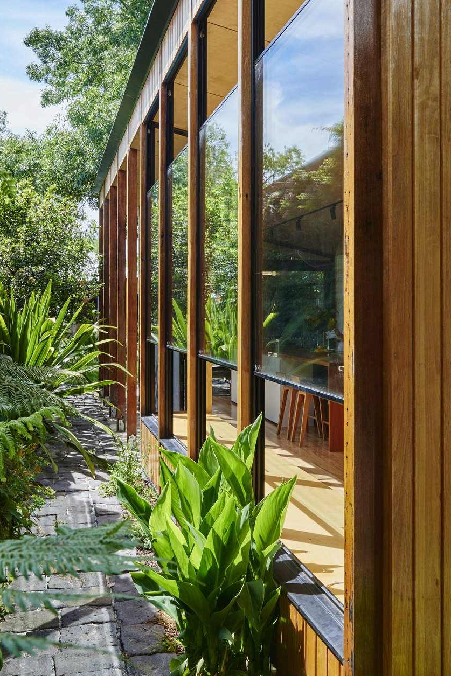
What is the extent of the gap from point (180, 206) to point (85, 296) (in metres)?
5.75

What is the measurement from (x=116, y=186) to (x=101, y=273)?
2581 mm

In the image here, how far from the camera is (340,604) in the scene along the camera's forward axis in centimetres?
189

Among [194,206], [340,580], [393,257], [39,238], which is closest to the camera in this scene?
[393,257]

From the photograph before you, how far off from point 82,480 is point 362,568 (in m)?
3.88

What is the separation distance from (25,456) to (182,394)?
65.1 inches

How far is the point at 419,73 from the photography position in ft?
4.99

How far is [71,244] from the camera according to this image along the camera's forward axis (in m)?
9.06

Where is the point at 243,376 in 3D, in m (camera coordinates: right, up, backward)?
(0.07, -0.16, -2.52)

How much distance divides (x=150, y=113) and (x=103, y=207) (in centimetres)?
481

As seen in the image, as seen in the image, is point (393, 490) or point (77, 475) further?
point (77, 475)

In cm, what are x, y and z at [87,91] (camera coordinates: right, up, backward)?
(-382, 681, -1639)

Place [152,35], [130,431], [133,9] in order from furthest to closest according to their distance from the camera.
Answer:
[133,9], [130,431], [152,35]

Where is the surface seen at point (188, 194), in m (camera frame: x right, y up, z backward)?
(-0.22, 0.85, -3.58)

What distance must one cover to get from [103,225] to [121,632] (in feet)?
25.0

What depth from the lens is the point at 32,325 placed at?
4.60m

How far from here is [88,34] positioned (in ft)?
55.2

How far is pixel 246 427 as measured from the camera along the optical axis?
2.43 metres

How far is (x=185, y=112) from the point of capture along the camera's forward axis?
4.50 metres

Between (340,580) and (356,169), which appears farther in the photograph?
(340,580)

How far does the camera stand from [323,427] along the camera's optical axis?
314 centimetres

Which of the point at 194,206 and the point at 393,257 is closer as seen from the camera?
the point at 393,257

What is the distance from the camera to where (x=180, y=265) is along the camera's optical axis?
400cm
